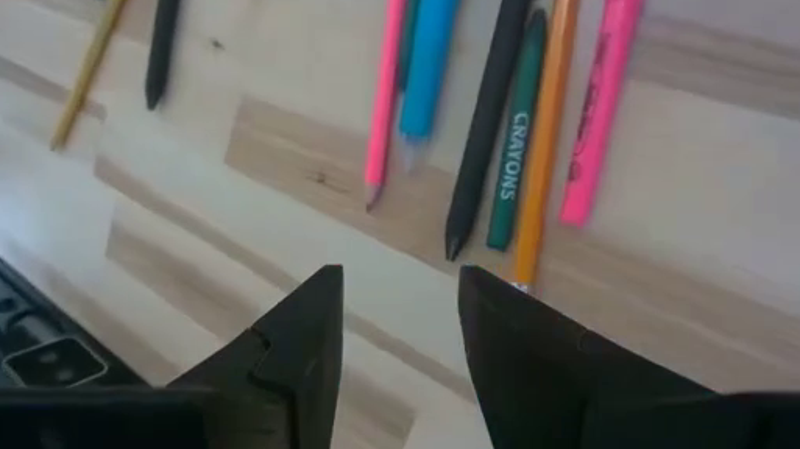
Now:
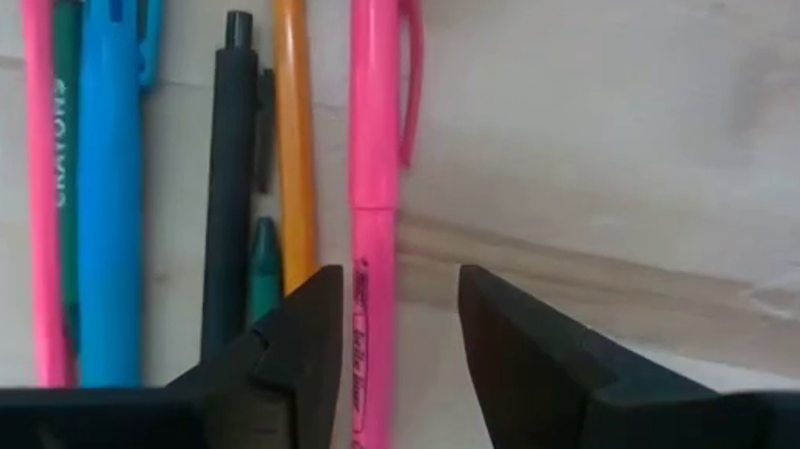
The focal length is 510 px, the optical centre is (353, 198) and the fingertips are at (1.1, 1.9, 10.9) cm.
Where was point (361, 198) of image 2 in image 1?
out of view
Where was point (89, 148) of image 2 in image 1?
out of view
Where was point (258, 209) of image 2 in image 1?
[535, 5]
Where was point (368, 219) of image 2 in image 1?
[618, 6]
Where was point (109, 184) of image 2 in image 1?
out of view
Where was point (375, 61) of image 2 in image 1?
out of view
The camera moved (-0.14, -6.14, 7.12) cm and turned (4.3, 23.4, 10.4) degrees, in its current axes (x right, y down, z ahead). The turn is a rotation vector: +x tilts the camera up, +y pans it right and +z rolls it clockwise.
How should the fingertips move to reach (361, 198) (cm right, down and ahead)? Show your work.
Match in image 1: out of view, so can't triangulate
Estimated depth ≈ 11.5 cm
Right of the camera = (x − centre x) × depth / focal length = (361 − 353) × 11.5 / 510 = 0.2 cm
Down from the camera = (y − centre y) × depth / focal length = (198 − 198) × 11.5 / 510 = 0.0 cm
From the fingertips = (right, down, depth) − fingertips = (0.2, 0.0, 11.5) − (1.1, 1.9, 10.9) = (-0.9, -1.9, 0.6) cm
Between the fingers? maybe
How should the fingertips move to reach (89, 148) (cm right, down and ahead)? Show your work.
Match in image 1: out of view, so can't triangulate
Estimated depth ≈ 11.7 cm
Right of the camera = (x − centre x) × depth / focal length = (89 − 353) × 11.7 / 510 = -6.1 cm
Down from the camera = (y − centre y) × depth / focal length = (148 − 198) × 11.7 / 510 = -1.1 cm
From the fingertips = (right, down, depth) − fingertips = (-6.1, -1.1, 11.7) − (1.1, 1.9, 10.9) = (-7.2, -3.0, 0.8) cm
Between the fingers? no
